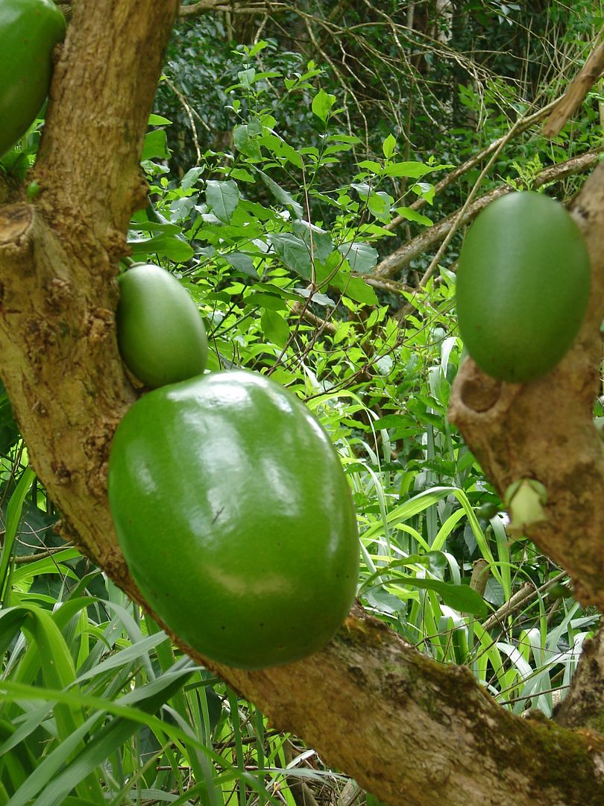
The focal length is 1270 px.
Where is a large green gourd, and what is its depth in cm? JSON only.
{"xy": [234, 517], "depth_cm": 102.8}
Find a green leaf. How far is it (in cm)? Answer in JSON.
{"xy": [450, 594], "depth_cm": 150.6}
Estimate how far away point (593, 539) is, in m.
0.986
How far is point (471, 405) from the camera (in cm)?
97.4
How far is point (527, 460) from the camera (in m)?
0.973
